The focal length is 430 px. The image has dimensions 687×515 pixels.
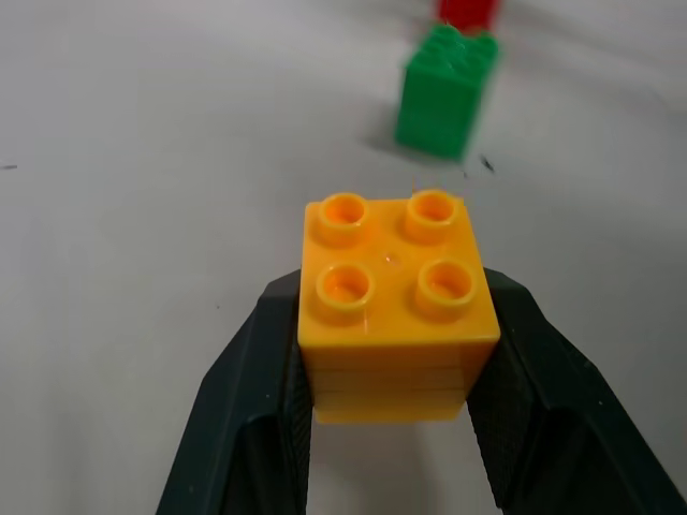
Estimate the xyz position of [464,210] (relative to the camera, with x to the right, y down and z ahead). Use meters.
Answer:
(0.023, -0.009, 0.081)

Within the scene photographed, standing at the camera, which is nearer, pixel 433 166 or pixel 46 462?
pixel 46 462

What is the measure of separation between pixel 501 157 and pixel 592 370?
0.430 feet

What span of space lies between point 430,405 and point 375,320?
0.028 meters

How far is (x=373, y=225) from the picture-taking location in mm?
79

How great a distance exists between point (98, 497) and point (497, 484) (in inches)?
3.66

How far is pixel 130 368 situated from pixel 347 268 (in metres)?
0.085

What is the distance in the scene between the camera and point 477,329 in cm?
6.7

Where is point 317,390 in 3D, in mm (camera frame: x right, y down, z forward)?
(-5, 24, 77)

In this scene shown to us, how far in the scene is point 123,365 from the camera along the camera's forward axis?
0.121 m

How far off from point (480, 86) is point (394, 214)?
0.303ft

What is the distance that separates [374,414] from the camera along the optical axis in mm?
85

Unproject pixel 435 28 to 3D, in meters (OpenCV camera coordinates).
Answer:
(0.035, -0.089, 0.161)

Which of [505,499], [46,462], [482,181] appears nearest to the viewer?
[505,499]

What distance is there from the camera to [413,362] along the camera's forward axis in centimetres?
7.1

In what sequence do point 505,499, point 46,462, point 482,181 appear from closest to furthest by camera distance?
point 505,499
point 46,462
point 482,181

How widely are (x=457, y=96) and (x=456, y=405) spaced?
11.2cm

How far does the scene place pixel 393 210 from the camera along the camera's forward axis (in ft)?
0.267

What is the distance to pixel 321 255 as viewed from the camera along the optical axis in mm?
77

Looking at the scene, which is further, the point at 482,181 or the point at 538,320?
the point at 482,181

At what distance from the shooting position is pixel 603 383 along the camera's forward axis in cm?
6.1

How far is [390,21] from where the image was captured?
0.235 meters
